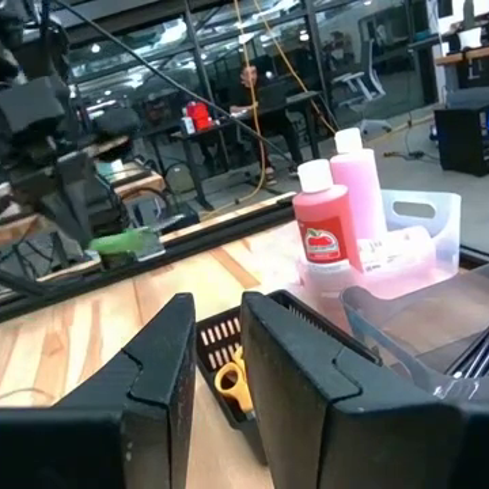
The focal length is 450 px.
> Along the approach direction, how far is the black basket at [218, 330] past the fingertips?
About 271 millimetres
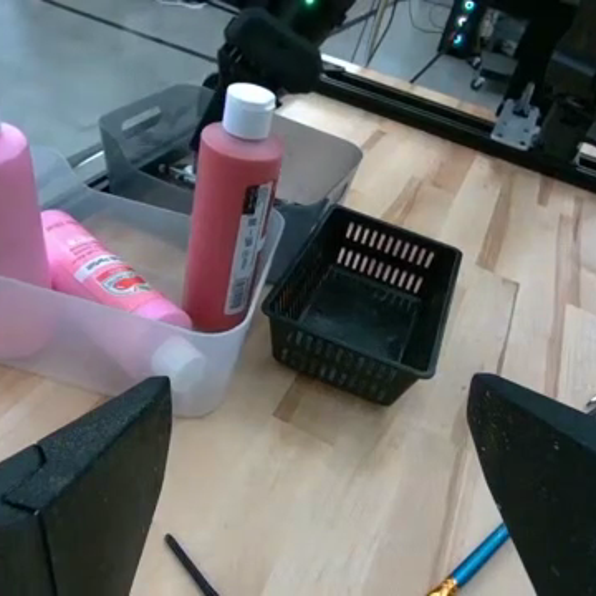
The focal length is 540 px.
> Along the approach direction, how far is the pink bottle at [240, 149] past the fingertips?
About 213 millimetres
